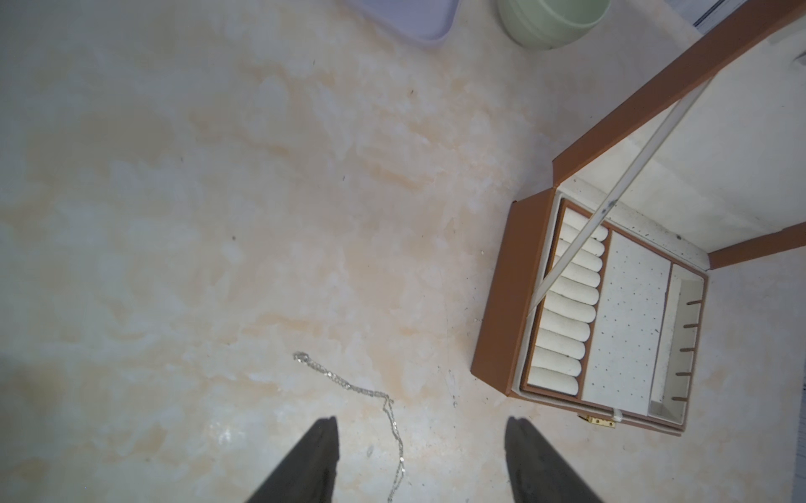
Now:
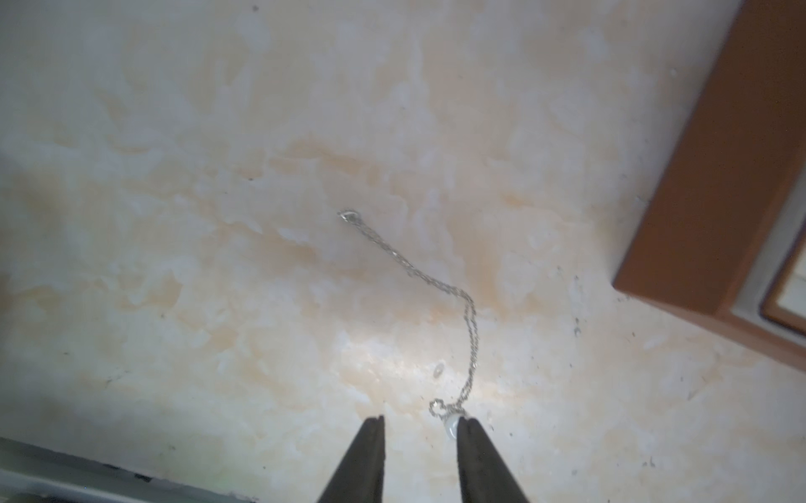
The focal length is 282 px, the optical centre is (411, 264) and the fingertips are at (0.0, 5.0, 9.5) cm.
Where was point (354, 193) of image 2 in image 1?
[304, 342]
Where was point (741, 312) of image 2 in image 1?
[514, 390]
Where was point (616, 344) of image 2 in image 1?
[478, 407]
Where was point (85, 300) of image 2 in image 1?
[73, 462]
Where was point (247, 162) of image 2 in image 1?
[225, 333]
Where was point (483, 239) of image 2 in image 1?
[391, 357]
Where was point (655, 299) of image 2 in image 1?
[487, 382]
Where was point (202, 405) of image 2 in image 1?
out of view
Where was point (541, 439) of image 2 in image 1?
[443, 483]
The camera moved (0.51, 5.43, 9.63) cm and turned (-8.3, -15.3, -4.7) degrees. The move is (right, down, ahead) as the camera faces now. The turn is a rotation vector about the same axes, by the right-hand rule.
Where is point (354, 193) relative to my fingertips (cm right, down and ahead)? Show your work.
Same point in image 1: (304, 342)
Lens distortion: small, but non-square pixels can throw off triangulation
Depth ~ 14.9 cm
Right of the camera ~ -3.0 cm
Down from the camera ~ -3.5 cm
Offset = (right, down, depth) - fingertips = (-3.0, -3.5, 14.9) - (0.0, 5.0, 9.5) = (-3.0, -8.5, 5.4) cm
Between the fingers? no
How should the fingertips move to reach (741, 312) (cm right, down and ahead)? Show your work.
Same point in image 1: (514, 390)
Lens distortion: small
Corrected for the turn = (514, 390) rotated by (8.3, 15.3, 4.7) degrees = (591, 369)
Disparity in x = 591 - 741 = -150 px
Pixels from centre = 591 - 411 = 180 px
Depth = (focal length * move right - pixels from centre * move ahead) / disparity = (282 * 0.51 - 180 * 9.63) / (-150) = (143.82 - 1733.4) / (-150) = -1589.58 / (-150) = 10.6 cm
Right of the camera = (x - centre x) * depth / focal length = (741 - 411) * 10.6 / 282 = 12.4 cm
Down from the camera = (y - centre y) * depth / focal length = (312 - 264) * 10.6 / 282 = 1.8 cm
Offset = (right, down, depth) - fingertips = (12.4, 1.8, 10.6) - (0.0, 5.0, 9.5) = (12.4, -3.2, 1.1) cm
Between the fingers? no
